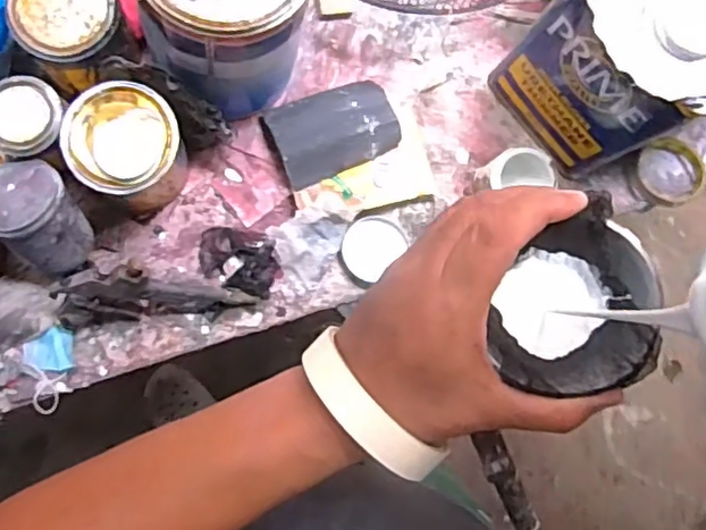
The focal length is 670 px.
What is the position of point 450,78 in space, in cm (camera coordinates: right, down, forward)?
(11.6, -22.6, 81.2)

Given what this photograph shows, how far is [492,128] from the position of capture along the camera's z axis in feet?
2.68

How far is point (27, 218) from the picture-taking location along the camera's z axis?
0.58 m

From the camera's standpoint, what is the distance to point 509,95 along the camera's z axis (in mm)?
796

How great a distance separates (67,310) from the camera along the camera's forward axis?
2.224 feet

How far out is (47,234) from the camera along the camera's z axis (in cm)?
60.3

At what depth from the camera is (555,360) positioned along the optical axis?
0.30 metres

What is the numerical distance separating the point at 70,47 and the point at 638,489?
4.932 feet

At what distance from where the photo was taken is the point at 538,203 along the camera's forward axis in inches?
11.05

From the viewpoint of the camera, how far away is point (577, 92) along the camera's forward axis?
69.1cm

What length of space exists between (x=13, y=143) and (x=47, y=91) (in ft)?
0.19

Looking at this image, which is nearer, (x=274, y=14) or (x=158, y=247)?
(x=274, y=14)

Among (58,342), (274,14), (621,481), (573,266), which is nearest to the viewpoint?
(573,266)

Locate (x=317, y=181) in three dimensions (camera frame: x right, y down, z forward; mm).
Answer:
(-41, -96, 758)

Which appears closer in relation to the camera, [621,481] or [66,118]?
[66,118]

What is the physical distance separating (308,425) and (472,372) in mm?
83

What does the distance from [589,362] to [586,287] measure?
0.113 ft

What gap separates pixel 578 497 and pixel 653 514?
0.18 meters

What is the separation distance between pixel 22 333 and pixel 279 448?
0.47 m

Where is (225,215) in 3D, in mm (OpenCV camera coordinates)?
(-146, -57, 754)

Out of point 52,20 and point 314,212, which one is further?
point 314,212

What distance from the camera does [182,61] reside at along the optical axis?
24.77 inches

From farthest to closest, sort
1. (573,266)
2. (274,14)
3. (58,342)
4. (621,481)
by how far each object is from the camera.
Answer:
(621,481)
(58,342)
(274,14)
(573,266)
